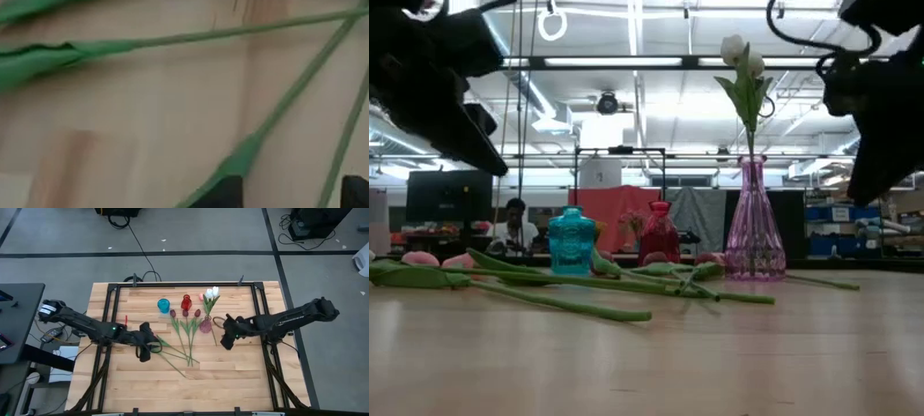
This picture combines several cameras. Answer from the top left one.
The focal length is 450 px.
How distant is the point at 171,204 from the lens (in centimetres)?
21.4

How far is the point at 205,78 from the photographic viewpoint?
0.800ft

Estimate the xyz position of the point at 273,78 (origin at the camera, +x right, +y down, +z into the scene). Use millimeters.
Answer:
(49, -13, 240)

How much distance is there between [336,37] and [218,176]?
10.7cm

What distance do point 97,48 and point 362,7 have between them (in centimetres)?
15.4

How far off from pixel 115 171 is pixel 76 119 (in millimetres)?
37

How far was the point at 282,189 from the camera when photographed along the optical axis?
211 mm

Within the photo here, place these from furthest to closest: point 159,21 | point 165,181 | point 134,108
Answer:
point 159,21 → point 134,108 → point 165,181

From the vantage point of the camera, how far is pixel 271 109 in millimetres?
232

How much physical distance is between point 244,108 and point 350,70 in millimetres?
64

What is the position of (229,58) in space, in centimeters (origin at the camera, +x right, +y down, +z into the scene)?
(2.5, -2.5, 24.9)

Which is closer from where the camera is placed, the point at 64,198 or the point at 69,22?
the point at 64,198

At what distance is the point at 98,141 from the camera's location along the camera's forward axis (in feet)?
0.765

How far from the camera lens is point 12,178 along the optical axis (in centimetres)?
22.8

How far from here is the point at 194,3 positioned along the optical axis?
26.9 centimetres

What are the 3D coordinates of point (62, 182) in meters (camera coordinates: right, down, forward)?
(-0.058, 0.038, 0.225)

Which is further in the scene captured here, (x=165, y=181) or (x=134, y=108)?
(x=134, y=108)

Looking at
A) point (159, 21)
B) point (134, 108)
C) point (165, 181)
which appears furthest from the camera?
point (159, 21)

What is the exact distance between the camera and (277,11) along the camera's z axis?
0.261 meters

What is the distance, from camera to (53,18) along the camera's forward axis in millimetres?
273

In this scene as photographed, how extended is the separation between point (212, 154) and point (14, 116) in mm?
104

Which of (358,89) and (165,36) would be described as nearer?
(358,89)

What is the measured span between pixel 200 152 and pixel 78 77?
0.259ft
